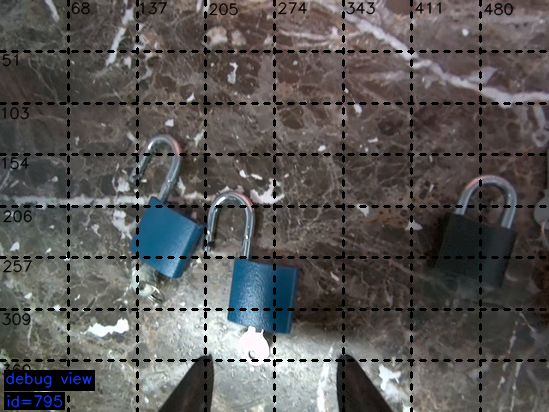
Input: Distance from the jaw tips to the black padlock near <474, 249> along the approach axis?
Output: 4.3 cm
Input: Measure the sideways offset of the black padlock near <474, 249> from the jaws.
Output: right by 10.2 cm
